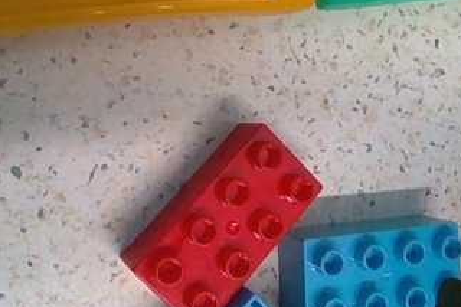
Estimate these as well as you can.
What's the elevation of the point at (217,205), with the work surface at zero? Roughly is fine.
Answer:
Roughly 2 cm
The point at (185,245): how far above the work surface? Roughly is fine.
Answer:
Roughly 2 cm
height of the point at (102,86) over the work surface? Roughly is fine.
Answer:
Roughly 0 cm
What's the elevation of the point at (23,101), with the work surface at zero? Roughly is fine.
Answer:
Roughly 0 cm
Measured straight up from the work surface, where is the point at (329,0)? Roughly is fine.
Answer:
Roughly 3 cm
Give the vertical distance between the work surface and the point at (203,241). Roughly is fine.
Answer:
Roughly 2 cm
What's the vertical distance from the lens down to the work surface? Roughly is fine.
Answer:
Roughly 19 cm
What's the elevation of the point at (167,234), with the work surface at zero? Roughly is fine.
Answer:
Roughly 2 cm
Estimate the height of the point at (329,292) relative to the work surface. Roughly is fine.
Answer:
Roughly 2 cm
